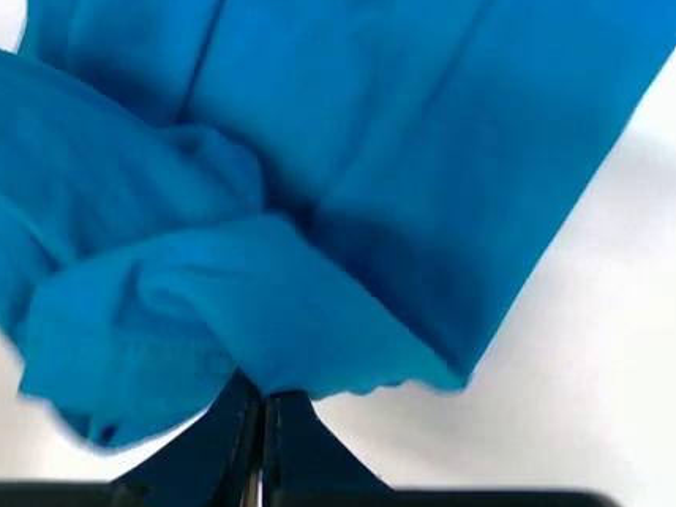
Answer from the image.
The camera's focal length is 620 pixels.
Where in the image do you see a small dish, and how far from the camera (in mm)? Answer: I don't see the small dish anywhere in the frame.
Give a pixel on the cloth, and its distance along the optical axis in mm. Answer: (250, 315), 127 mm
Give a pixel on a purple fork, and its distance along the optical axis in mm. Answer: I can't tell, because I don't see any purple fork.
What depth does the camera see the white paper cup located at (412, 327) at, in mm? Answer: I don't see the white paper cup anywhere in the frame.
